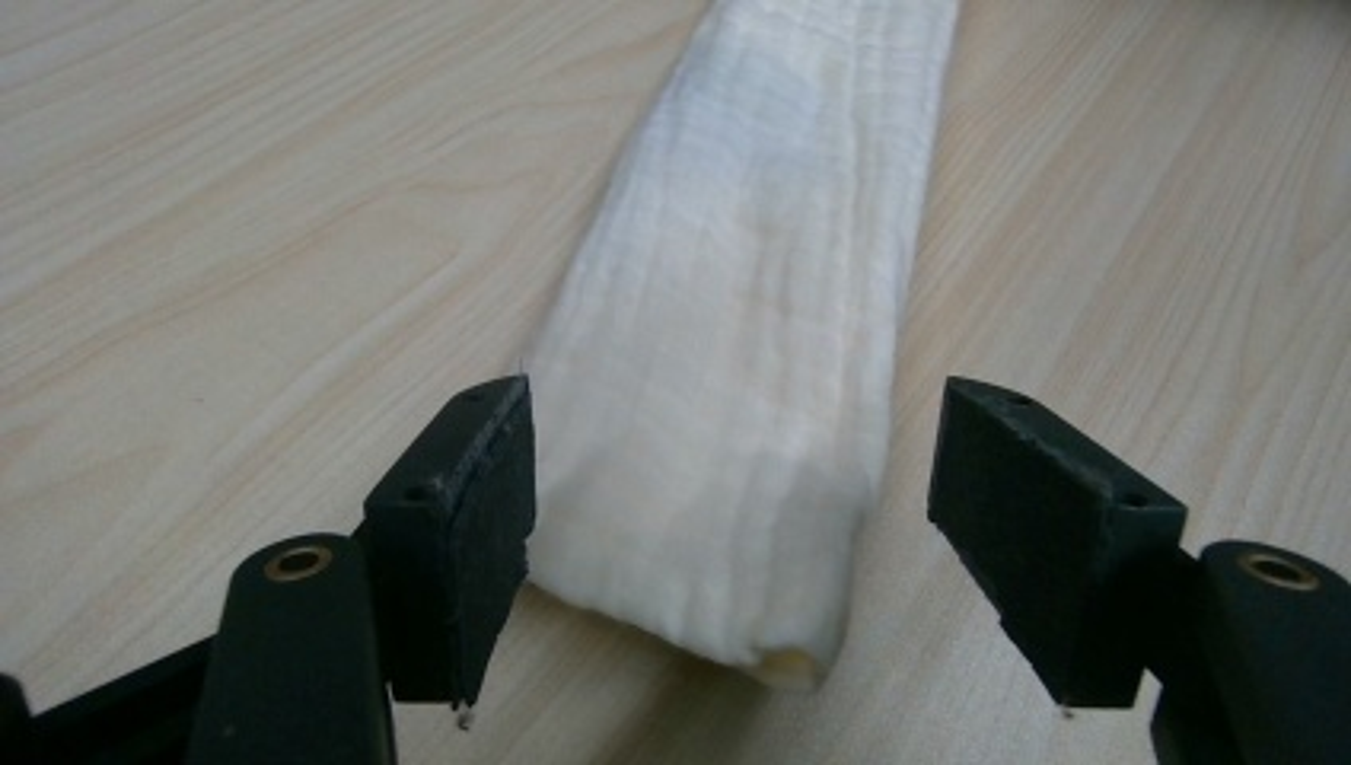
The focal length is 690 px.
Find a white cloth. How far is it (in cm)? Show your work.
Position in the image: (712, 358)
Opposite edges: (563, 294), (894, 345)
Size in pixels = √((894 − 563)² + (345 − 294)²) = 335 px
Actual size ≈ 7.6 cm
Depth = focal length × actual size ÷ size in pixels = 690 × 7.6 ÷ 335 = 15.7 cm
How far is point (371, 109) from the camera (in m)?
0.18
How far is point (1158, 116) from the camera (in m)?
0.20
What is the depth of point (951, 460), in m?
0.09
